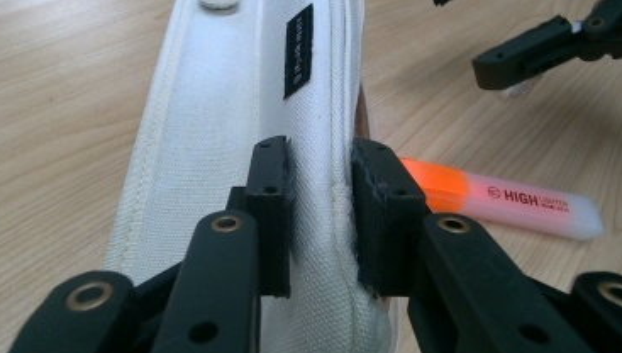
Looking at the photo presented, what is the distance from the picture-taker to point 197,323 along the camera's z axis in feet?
0.17

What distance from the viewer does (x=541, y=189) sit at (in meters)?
0.21

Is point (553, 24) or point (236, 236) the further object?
point (553, 24)

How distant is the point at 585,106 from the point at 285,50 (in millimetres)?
242

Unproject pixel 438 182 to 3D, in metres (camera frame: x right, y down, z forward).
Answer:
(0.066, 0.003, 0.194)

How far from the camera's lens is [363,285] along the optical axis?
0.09 metres

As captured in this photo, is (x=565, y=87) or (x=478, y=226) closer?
(x=478, y=226)

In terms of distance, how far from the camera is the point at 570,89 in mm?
283

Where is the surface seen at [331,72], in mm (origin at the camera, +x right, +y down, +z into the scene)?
(7, -36, 126)

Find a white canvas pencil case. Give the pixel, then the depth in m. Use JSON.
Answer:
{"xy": [226, 131], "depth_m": 0.183}

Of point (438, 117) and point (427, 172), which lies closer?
point (427, 172)

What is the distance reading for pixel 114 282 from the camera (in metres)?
0.06

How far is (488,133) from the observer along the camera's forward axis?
0.791 feet

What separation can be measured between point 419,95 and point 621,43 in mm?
105

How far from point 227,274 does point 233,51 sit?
0.17 meters

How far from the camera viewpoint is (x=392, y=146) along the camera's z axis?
0.22 meters

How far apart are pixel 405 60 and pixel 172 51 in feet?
0.52

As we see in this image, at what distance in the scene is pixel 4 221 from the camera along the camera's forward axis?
15.3 cm
